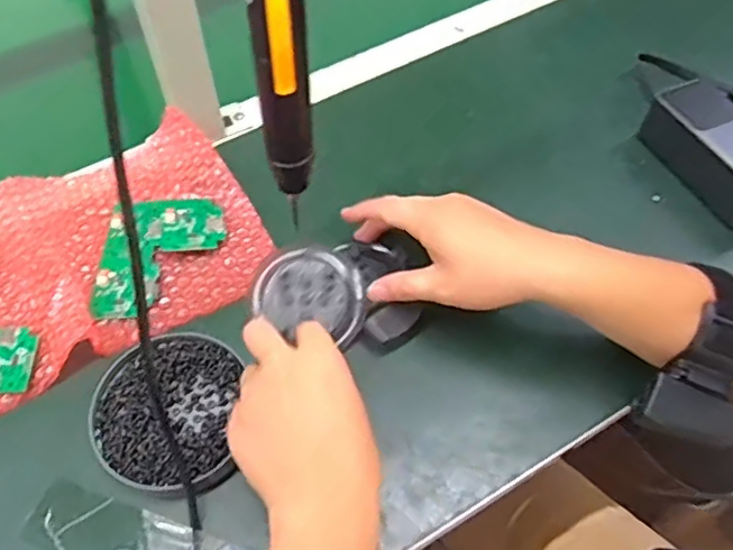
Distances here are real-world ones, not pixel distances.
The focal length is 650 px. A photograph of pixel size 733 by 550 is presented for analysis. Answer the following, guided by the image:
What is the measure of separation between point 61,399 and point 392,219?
0.278 m

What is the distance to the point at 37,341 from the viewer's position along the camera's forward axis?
19.14 inches

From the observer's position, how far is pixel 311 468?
0.358 metres

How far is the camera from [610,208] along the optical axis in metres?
0.591

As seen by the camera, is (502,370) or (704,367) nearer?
(704,367)

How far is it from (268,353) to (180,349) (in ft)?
0.342

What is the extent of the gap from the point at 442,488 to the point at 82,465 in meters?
0.250

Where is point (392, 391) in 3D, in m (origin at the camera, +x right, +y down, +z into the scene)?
(0.018, 0.084, 0.475)

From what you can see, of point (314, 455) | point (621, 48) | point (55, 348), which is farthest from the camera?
point (621, 48)

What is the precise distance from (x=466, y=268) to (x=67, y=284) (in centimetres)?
30.9

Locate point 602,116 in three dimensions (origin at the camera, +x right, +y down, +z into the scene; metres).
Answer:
(0.225, -0.152, 0.639)

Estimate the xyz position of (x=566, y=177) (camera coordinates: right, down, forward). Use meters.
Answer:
(0.183, -0.090, 0.611)

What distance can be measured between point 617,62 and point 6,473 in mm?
644

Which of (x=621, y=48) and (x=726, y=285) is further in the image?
(x=621, y=48)

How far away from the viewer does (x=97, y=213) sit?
56.3 cm

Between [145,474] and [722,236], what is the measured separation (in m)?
0.490

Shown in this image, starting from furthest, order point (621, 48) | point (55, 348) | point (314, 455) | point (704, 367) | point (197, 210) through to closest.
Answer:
point (621, 48) → point (197, 210) → point (55, 348) → point (704, 367) → point (314, 455)

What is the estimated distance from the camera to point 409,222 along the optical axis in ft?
1.545

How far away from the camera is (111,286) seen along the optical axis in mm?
517

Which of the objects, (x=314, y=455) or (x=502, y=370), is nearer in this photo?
(x=314, y=455)

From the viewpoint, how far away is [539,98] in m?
0.655

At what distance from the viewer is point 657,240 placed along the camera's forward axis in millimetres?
580

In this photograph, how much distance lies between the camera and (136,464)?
0.427 meters
